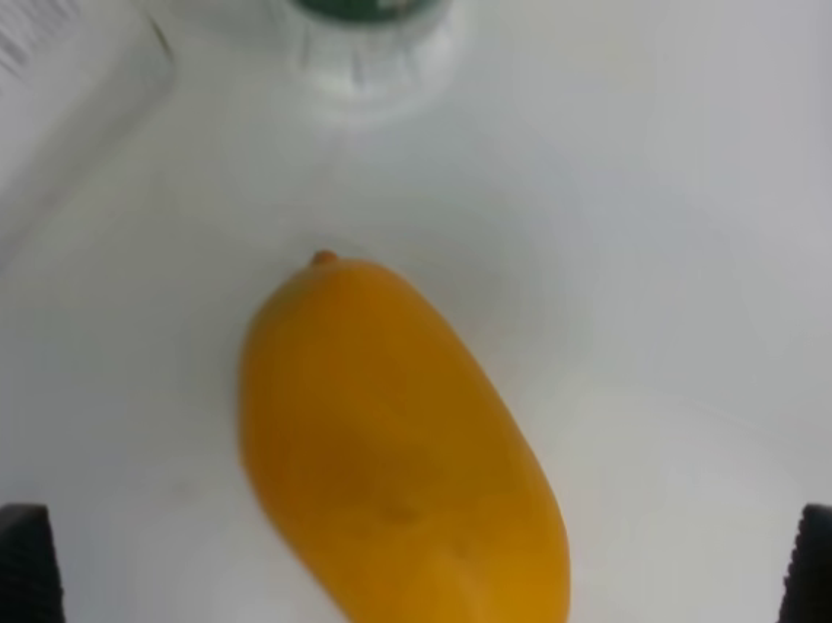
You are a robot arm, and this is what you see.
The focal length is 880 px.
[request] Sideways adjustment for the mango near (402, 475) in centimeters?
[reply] left by 0.2 centimetres
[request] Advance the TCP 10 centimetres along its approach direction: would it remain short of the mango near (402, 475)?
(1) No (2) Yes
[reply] (1)
